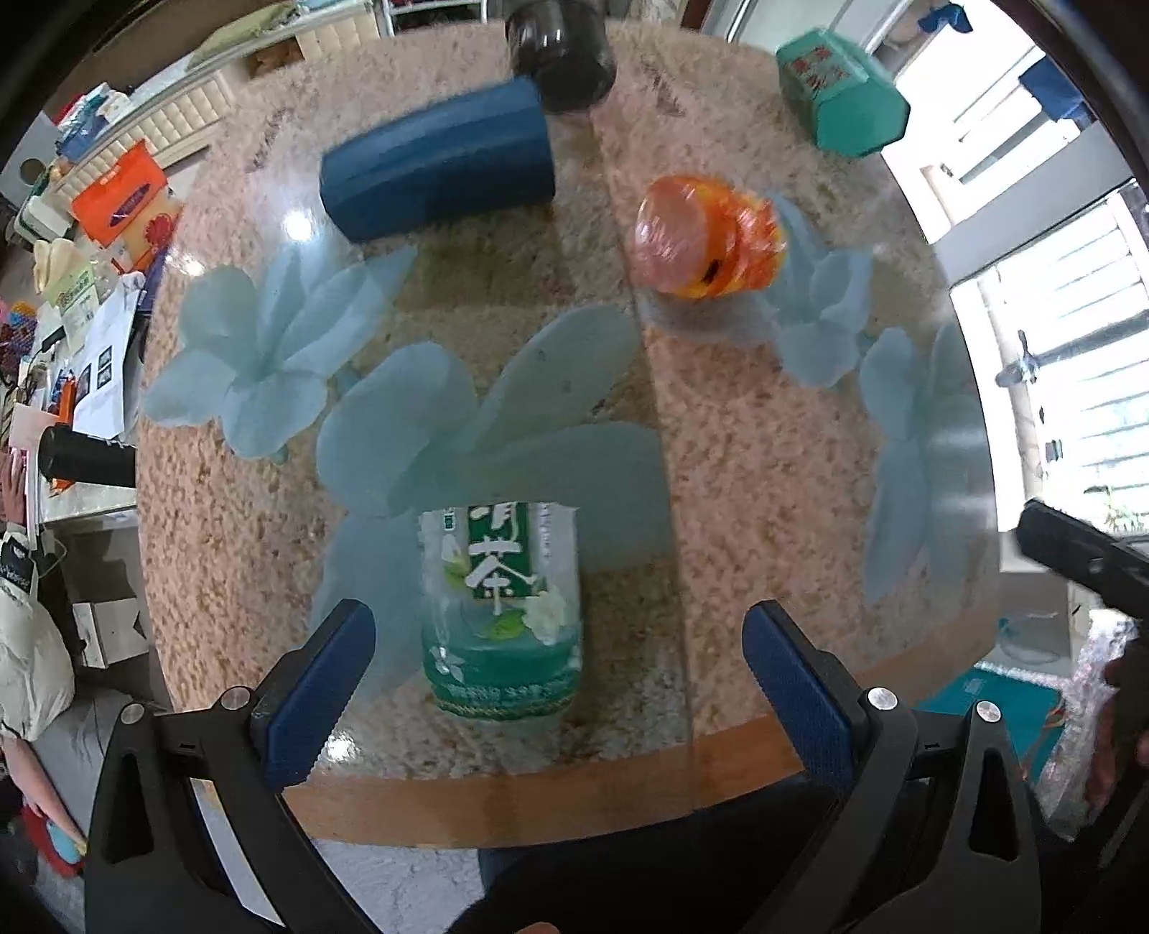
Input: With the photo rotated by two full turns, is the orange jar to the right or left of the blue cup?
Output: Right.
Input: Placing cropped thumbnails of the blue cup and the orange jar side by side in their original left-to-right order, which would be at the right end, the blue cup or the orange jar?
Output: The orange jar.
Input: If y counts upward from the bottom of the image, does max(y of the green tea bottle at (x=503, y=610), y of the orange jar) equal the y of the green tea bottle at (x=503, y=610)?
Output: No.
